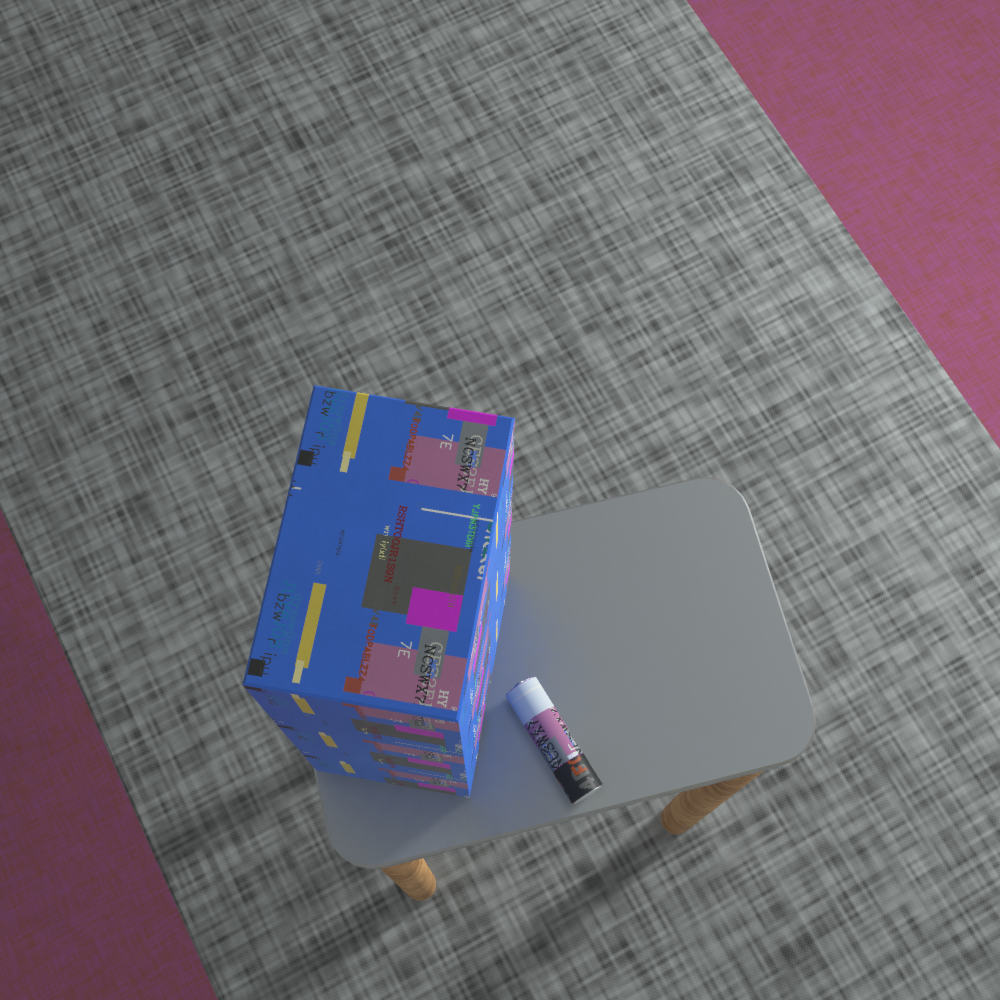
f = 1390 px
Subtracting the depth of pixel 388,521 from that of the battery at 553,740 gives fourteen centimetres.
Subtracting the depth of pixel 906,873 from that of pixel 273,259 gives thirteen centimetres.
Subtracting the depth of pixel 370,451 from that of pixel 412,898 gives forty-two centimetres.
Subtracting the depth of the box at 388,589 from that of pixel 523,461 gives fifty-three centimetres.
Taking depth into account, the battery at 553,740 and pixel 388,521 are seventeen centimetres apart.
